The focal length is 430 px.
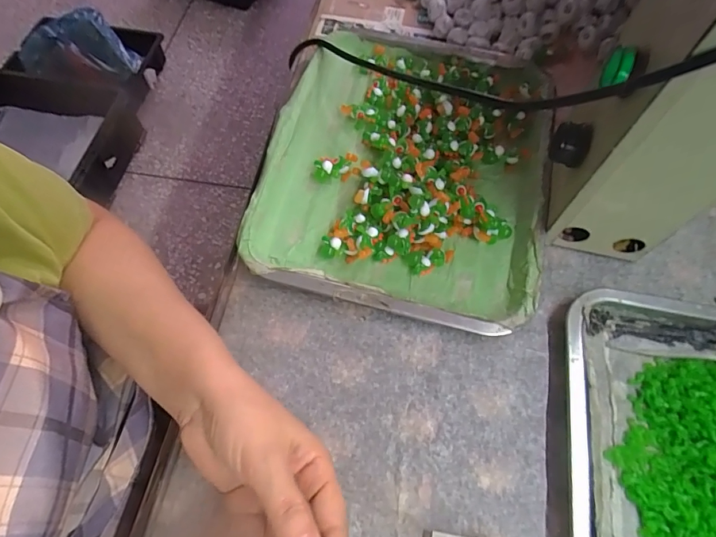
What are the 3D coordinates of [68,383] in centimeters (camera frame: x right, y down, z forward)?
(-17.4, 6.9, 25.8)

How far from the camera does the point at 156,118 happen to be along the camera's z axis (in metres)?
1.437

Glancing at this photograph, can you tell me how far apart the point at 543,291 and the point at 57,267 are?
35.4 cm

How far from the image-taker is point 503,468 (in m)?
0.299

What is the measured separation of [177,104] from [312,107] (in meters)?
1.254

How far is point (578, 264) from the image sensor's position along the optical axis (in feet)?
1.208

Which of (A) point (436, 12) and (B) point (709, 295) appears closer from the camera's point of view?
(B) point (709, 295)

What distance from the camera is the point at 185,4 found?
1.728 meters

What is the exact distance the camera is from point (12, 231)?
0.244 metres

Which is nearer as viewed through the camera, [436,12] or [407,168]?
[407,168]

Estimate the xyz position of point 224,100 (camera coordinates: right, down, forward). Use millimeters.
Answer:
(-454, -574, 1472)

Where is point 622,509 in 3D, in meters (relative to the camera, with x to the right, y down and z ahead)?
(0.174, 0.159, 0.285)

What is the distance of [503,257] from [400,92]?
196 mm

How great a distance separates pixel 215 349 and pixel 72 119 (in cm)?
142.4

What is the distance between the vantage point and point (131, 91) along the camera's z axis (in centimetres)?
135.9

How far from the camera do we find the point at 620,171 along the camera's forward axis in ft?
0.929

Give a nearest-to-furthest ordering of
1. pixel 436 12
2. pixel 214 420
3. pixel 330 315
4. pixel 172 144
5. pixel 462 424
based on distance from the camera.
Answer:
pixel 214 420 < pixel 462 424 < pixel 330 315 < pixel 436 12 < pixel 172 144

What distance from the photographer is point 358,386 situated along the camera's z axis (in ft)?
1.053

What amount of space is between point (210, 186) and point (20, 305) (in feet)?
3.674

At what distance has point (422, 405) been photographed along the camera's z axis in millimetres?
316

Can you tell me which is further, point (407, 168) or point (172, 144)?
point (172, 144)

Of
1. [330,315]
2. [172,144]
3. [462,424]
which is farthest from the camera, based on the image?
[172,144]

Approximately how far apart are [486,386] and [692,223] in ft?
0.805
